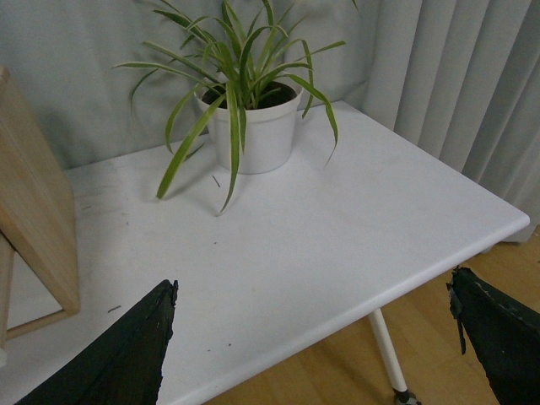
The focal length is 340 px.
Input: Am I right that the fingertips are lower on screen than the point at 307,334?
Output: no
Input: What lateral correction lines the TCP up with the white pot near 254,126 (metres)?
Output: left 0.034 m
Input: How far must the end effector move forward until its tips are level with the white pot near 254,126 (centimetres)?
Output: 43.3 cm
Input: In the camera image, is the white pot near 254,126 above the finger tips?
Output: yes
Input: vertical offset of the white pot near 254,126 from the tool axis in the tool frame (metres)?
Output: down 0.083 m
